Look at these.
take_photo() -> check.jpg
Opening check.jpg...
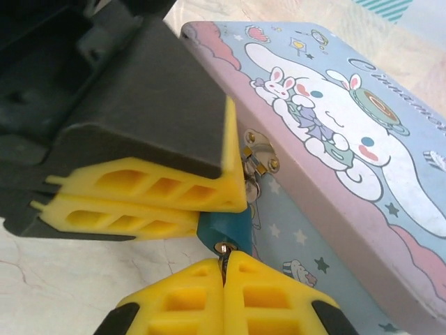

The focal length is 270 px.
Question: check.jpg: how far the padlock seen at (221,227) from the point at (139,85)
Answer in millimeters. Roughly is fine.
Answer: 55 mm

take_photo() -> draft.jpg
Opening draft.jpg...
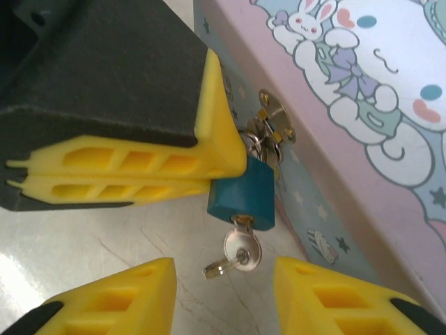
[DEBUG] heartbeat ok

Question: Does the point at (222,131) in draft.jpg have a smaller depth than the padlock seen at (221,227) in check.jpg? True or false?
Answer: true

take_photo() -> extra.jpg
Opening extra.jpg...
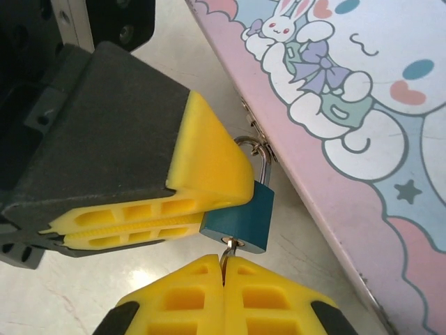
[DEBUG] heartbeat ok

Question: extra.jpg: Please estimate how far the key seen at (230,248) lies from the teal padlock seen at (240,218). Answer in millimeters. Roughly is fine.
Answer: 12 mm

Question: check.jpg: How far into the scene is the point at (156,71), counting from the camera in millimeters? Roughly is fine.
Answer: 68 mm

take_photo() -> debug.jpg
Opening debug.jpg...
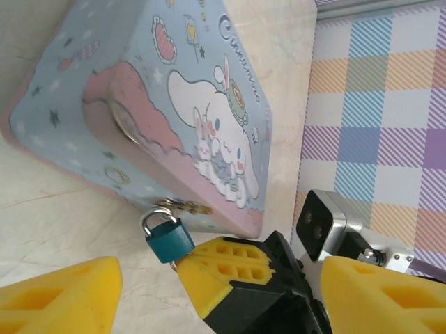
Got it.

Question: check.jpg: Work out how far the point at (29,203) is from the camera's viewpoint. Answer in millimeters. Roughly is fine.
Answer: 65 mm

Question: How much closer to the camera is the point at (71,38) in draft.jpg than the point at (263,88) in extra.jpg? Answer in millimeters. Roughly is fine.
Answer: 47 mm

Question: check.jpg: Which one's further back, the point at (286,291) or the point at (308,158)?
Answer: the point at (308,158)

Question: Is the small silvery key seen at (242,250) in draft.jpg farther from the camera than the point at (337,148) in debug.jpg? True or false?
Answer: false

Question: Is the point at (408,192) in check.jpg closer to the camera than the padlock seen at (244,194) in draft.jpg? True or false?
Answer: false

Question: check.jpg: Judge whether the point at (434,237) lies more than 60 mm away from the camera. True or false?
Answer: true

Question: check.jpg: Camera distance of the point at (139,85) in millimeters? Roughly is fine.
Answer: 61 mm

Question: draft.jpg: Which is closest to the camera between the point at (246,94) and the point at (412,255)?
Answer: the point at (412,255)

